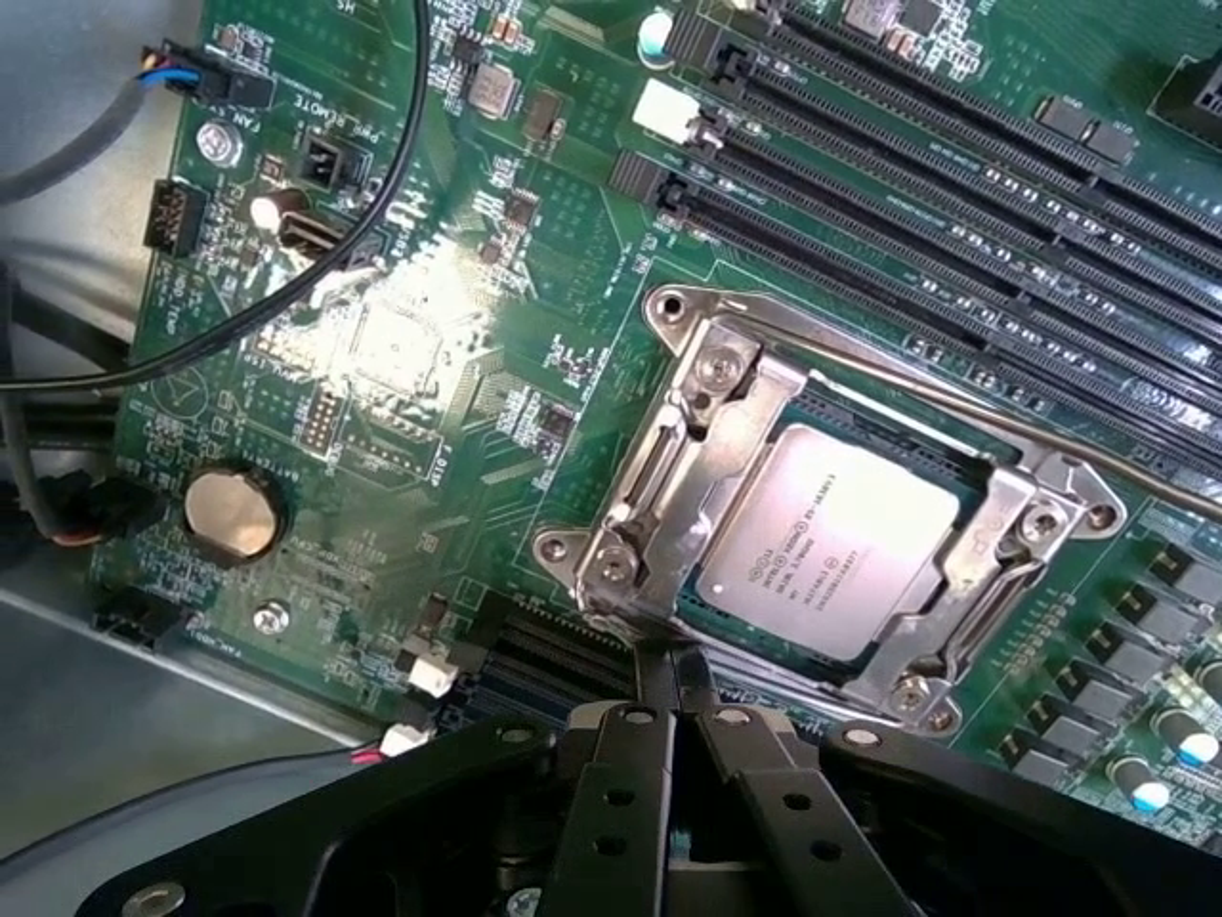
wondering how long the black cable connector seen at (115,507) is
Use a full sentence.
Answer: Judging from the image, the black cable connector seen at (115,507) is about 0.9 inches long.
